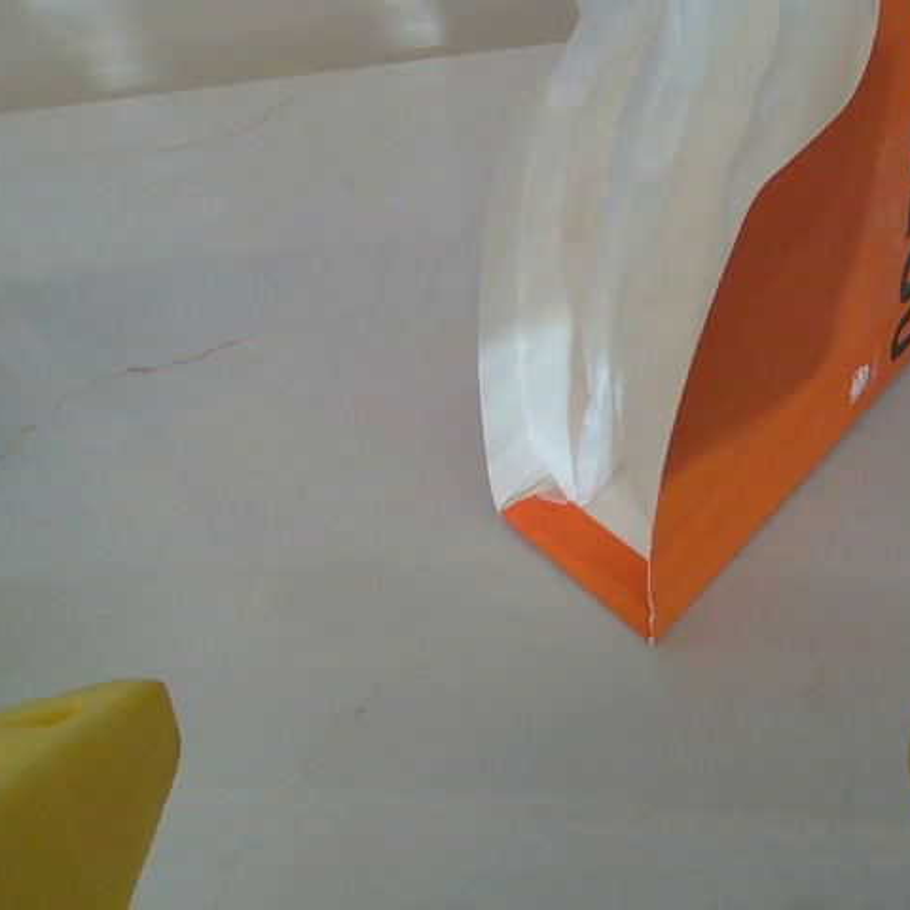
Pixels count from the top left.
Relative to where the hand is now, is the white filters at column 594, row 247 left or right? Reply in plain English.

That's right.

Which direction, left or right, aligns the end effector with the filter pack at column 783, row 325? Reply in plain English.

The answer is right.

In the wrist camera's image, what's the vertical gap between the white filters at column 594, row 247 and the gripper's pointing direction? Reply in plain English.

Moving 4.2 cm up aligns it.

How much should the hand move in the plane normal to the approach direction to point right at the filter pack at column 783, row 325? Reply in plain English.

Shift 4.7 cm right and 2.9 cm up.

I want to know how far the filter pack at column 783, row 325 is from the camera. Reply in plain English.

It's 14.6 cm away.

